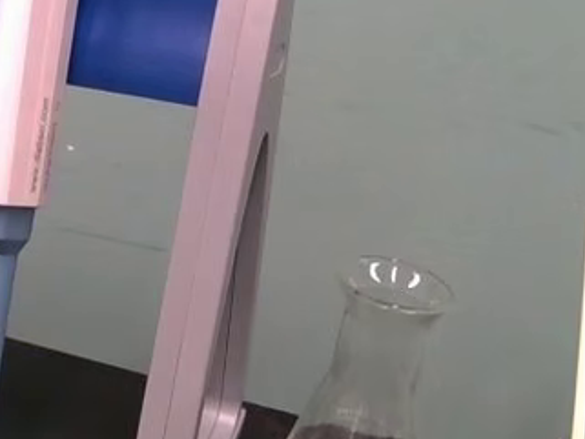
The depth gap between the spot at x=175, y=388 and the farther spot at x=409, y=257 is 40.9 centimetres.
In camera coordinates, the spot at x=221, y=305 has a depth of 25.7 centimetres.
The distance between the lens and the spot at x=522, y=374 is 67.8 centimetres.
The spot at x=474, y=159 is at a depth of 63.1 centimetres.
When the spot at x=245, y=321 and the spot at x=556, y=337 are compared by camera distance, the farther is the spot at x=556, y=337.
